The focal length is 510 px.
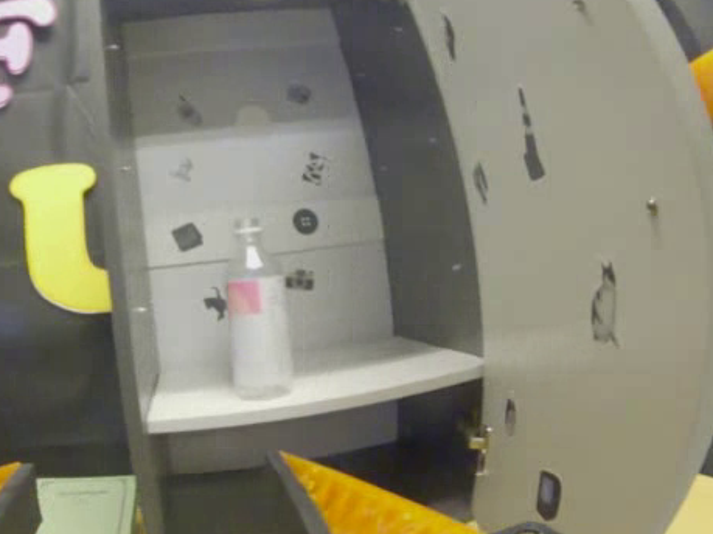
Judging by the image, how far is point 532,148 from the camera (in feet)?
1.36

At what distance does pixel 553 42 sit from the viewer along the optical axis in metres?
0.34

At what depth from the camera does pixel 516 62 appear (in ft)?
1.32

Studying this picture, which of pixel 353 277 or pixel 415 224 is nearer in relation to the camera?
pixel 415 224

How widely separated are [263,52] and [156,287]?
487 mm

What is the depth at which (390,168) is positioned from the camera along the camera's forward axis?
28.91 inches

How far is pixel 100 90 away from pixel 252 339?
1.063ft

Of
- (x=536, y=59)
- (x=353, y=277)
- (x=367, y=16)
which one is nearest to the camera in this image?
(x=536, y=59)

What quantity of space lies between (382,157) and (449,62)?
267 mm

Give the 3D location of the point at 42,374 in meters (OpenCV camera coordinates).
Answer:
(-0.551, 0.246, 0.758)

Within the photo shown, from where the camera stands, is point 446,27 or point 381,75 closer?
point 446,27

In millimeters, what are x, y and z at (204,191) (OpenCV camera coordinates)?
(-231, -131, 724)

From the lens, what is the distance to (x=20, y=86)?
0.80 metres

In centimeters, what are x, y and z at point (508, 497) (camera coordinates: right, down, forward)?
(18.8, 26.7, 46.0)

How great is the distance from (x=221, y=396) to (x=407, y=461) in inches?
13.28

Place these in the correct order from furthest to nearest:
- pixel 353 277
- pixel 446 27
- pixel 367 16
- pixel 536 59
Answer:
pixel 353 277, pixel 367 16, pixel 446 27, pixel 536 59

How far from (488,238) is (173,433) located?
0.53 m

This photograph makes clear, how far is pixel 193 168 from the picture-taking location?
0.72 meters

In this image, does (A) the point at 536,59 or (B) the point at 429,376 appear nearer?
(A) the point at 536,59

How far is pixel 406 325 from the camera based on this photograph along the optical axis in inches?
29.82

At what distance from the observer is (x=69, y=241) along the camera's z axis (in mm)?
785

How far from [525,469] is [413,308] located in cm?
34.2

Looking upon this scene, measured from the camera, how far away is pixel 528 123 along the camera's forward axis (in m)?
0.41
